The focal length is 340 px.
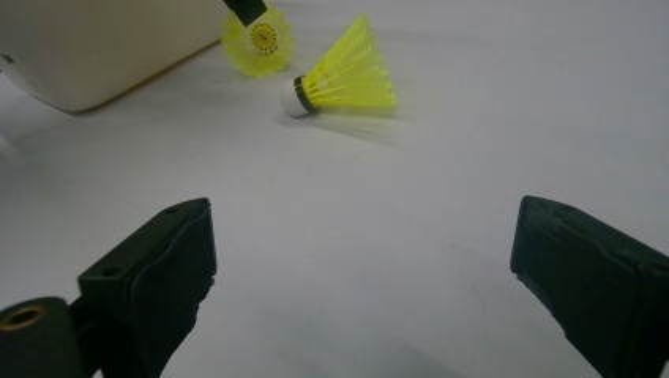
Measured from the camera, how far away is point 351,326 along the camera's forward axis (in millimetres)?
139

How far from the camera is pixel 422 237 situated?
0.540 ft

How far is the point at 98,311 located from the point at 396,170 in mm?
164

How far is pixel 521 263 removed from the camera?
0.294ft

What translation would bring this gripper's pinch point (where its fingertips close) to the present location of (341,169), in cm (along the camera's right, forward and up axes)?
(-0.4, 9.8, 1.8)

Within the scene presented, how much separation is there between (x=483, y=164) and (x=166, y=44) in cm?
33.7

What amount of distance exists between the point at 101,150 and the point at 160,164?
0.070 meters

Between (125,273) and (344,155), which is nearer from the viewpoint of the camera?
(125,273)

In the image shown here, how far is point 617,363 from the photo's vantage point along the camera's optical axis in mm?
63

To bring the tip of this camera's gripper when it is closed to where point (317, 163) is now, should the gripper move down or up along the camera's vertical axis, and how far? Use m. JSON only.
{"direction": "up", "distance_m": 0.023}

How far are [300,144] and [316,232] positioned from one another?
80mm

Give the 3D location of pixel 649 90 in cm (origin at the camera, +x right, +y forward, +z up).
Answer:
(20.0, 21.7, 6.2)

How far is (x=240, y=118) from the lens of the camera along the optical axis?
10.82 inches

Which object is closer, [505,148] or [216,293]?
[216,293]

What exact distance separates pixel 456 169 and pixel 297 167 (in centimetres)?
9.6

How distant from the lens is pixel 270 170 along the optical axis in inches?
8.66

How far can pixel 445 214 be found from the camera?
172mm

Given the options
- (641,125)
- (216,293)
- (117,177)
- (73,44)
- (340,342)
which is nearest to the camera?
(340,342)

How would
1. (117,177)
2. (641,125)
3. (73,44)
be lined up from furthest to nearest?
(73,44)
(117,177)
(641,125)

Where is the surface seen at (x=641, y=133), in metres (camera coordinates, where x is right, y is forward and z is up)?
(0.172, 0.190, 0.031)

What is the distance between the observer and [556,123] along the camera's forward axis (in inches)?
8.18

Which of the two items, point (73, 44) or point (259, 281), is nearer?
point (259, 281)

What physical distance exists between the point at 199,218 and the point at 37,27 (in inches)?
11.92

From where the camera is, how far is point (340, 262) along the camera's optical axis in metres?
0.162

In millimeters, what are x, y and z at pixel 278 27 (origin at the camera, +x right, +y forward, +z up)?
(-51, 314, 148)

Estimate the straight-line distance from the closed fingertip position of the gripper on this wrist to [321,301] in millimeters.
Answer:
58

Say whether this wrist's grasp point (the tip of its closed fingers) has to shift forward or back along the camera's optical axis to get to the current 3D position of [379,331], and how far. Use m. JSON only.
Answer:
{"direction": "forward", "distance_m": 0.024}
